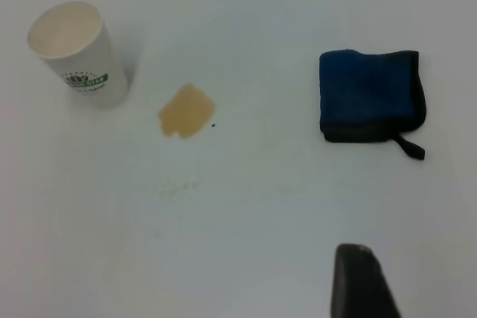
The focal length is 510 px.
[request] how wide the stain at [186, 111] is? Tell me briefly.
[reply] About 6.9 cm, judging by the image.
[request] Kindly provide the distance between the rag at [370, 94] and the stain at [186, 111]. Tell me briefly.
[reply] I get 21.2 cm.
[request] Of the two, the cup at [76, 51] and the stain at [186, 111], which one is farther back? Tell me briefly.
[reply] That would be the stain.
